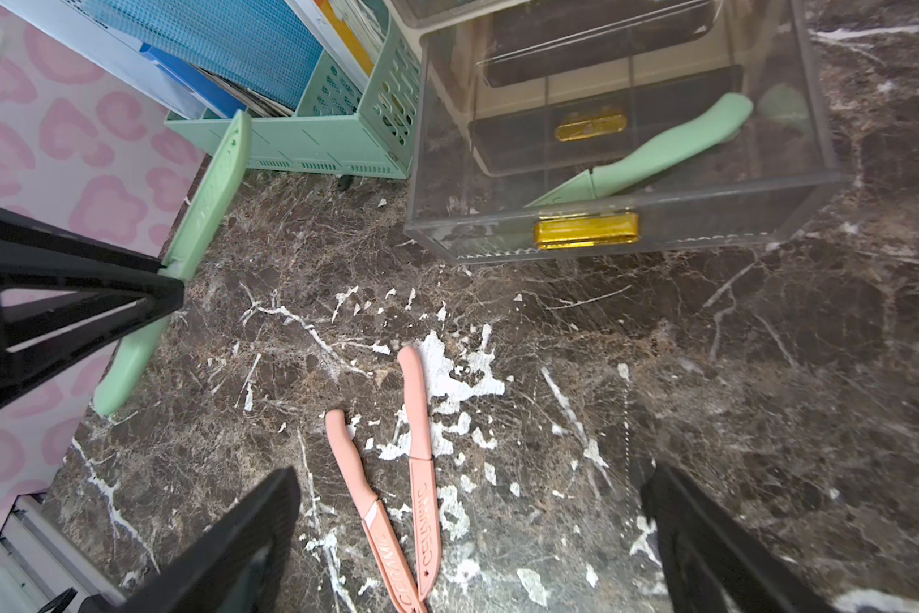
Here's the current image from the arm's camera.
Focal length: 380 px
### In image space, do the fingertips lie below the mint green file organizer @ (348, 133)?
yes

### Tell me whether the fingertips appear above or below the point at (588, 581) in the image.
above

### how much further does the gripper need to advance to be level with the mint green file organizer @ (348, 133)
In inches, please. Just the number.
12.4

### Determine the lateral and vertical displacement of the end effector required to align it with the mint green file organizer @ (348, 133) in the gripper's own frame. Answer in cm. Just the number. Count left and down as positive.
(11.9, -3.9)

